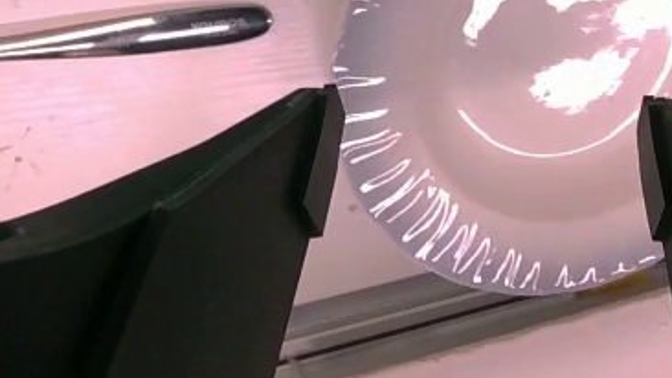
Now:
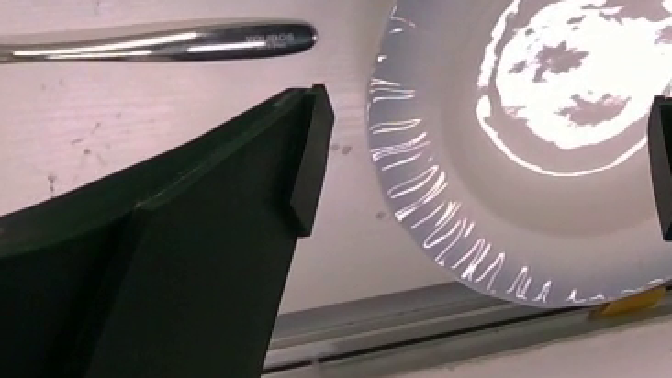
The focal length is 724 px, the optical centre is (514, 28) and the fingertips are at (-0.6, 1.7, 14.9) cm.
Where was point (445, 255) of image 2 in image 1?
[426, 249]
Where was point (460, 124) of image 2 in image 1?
[436, 110]
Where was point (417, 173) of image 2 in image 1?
[392, 164]
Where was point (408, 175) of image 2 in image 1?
[382, 167]
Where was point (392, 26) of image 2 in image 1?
[353, 7]
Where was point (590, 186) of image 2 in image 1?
[576, 166]
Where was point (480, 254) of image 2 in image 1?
[461, 244]
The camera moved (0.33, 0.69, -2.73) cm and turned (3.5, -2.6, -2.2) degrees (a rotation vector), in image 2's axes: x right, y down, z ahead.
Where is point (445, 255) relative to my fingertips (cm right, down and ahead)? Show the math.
Same point in image 1: (426, 249)
Lens distortion: small
With the camera's turn undone = (426, 249) rotated by (-3.5, 2.6, 2.2) degrees = (448, 294)
Disparity in y = 294 - 255 = 39 px
Pixels from centre = 294 - 28 = 266 px
Depth = (focal length * move down - pixels from centre * move ahead) / disparity = (724 * 0.69 - 266 * (-2.73)) / 39 = (499.56 - (-726.18)) / 39 = 1225.74 / 39 = 31.4 cm
Right of the camera = (x - centre x) * depth / focal length = (445 - 514) * 31.4 / 724 = -3.0 cm
Down from the camera = (y - centre y) * depth / focal length = (255 - 28) * 31.4 / 724 = 9.8 cm
From the fingertips = (right, down, depth) - fingertips = (-3.0, 9.8, 31.4) - (-0.6, 1.7, 14.9) = (-2.4, 8.1, 16.5) cm
Between the fingers? no
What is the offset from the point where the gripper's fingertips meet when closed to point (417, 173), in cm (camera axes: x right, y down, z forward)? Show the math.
Same point in image 1: (392, 164)
Lens distortion: small
With the camera's turn undone = (392, 164) rotated by (-3.5, 2.6, 2.2) degrees = (418, 205)
Disparity in y = 205 - 173 = 32 px
Pixels from centre = 205 - 28 = 177 px
Depth = (focal length * move down - pixels from centre * move ahead) / disparity = (724 * 0.69 - 177 * (-2.73)) / 32 = (499.56 - (-483.21)) / 32 = 982.77 / 32 = 30.7 cm
Right of the camera = (x - centre x) * depth / focal length = (417 - 514) * 30.7 / 724 = -4.1 cm
Down from the camera = (y - centre y) * depth / focal length = (173 - 28) * 30.7 / 724 = 6.1 cm
From the fingertips = (right, down, depth) - fingertips = (-4.1, 6.1, 30.7) - (-0.6, 1.7, 14.9) = (-3.5, 4.4, 15.8) cm
Between the fingers? no
